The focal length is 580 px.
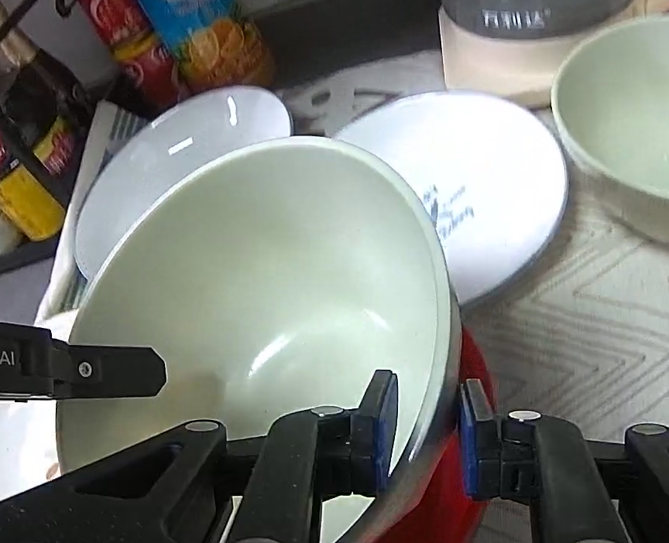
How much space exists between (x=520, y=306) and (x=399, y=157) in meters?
0.140

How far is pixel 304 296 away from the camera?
0.221 m

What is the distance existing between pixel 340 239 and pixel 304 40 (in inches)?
15.12

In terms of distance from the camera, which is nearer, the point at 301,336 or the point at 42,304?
the point at 301,336

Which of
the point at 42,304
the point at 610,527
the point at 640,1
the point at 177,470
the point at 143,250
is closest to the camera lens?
the point at 610,527

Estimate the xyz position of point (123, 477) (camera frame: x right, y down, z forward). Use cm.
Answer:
(-3.3, 3.1, 8.0)

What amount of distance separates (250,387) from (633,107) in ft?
0.896

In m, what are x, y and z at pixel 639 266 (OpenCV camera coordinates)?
(0.161, -0.002, 0.276)

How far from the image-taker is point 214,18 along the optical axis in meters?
0.455

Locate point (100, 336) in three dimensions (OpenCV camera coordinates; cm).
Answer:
(-8.8, 2.5, 20.3)

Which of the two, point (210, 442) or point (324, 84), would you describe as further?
point (324, 84)

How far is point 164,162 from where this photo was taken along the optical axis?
48.6 centimetres

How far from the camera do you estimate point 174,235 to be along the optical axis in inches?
8.37

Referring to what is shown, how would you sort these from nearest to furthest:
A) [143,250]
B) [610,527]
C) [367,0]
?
[610,527] → [143,250] → [367,0]

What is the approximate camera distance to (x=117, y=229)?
1.514 feet

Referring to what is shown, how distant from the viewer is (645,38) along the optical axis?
0.286m

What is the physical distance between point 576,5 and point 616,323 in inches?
7.84

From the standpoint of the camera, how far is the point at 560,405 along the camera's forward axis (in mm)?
256

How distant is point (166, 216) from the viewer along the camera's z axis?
0.209 metres

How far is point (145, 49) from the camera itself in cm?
49.6

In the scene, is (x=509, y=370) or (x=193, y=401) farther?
(x=509, y=370)

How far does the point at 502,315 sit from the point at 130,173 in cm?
34.5

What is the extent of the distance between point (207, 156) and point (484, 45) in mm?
249
